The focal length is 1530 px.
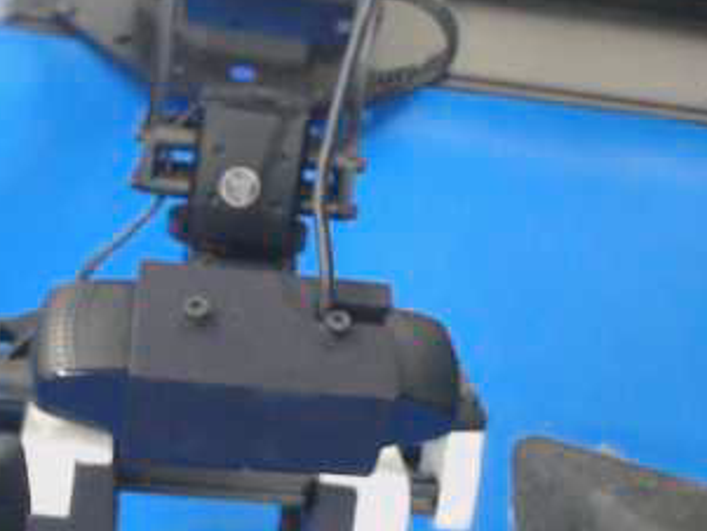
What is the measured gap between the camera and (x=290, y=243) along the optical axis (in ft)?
1.32

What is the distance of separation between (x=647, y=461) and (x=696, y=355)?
0.245 ft

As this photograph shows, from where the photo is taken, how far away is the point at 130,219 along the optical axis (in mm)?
662

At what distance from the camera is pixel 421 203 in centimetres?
70.3

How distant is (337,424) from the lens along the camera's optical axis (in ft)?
1.04

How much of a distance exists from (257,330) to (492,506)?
0.27 metres

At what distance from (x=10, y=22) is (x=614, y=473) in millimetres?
675

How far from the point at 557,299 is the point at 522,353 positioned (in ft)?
0.14

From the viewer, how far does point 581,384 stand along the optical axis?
2.050 feet

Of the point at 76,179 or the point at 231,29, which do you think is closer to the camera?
the point at 231,29

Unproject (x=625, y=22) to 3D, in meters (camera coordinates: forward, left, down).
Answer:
(0.894, -0.155, -0.138)

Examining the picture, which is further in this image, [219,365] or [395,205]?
[395,205]

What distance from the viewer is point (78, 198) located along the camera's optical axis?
666 mm

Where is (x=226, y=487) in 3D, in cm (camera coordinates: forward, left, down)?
(37.6, 3.1, 5.5)

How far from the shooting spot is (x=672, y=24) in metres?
0.91

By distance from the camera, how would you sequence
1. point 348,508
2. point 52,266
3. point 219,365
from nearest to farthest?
point 219,365
point 348,508
point 52,266

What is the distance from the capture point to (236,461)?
0.33m

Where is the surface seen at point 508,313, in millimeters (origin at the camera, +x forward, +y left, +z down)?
(652, -66, 21)

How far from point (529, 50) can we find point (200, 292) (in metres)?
0.55

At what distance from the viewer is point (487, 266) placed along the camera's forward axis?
67.4cm

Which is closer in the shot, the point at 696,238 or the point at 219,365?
the point at 219,365

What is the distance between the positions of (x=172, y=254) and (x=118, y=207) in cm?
3.7

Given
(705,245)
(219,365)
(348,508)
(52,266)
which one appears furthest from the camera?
(705,245)
